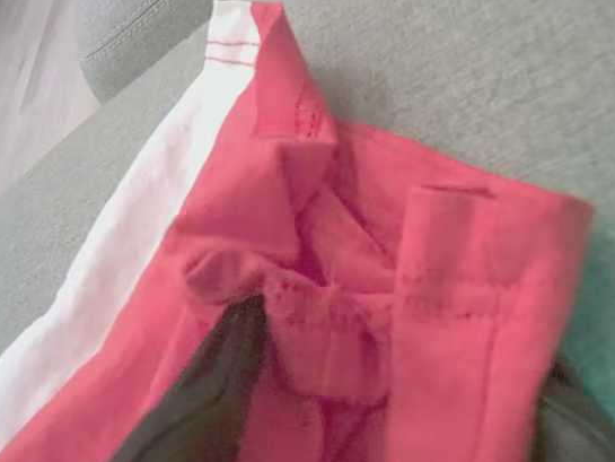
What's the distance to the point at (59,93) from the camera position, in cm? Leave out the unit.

159.4

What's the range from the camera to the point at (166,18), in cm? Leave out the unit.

43.7

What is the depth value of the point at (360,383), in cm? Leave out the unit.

9.9

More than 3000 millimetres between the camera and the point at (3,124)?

No

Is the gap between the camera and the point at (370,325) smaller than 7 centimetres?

No

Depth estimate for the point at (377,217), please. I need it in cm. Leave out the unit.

11.8

